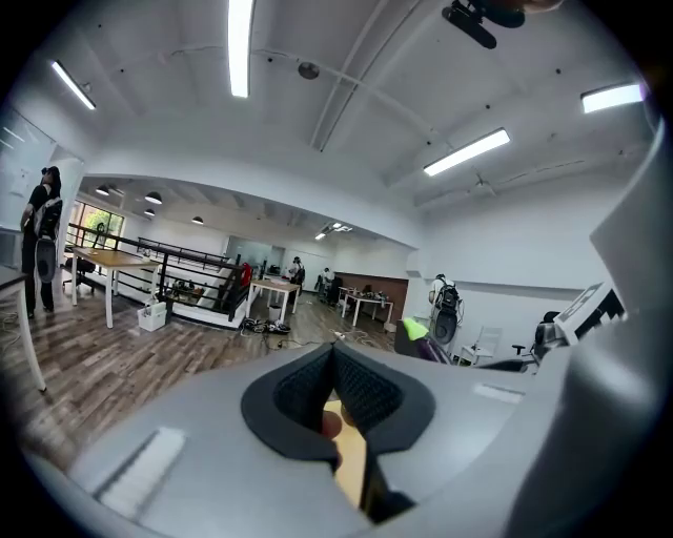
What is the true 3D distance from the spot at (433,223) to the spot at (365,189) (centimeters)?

193 cm.

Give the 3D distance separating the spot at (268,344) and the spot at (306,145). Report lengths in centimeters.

355 cm.

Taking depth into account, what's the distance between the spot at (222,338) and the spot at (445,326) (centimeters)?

331 cm.

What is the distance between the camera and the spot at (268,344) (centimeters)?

205 cm.

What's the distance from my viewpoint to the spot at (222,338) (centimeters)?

180 cm.

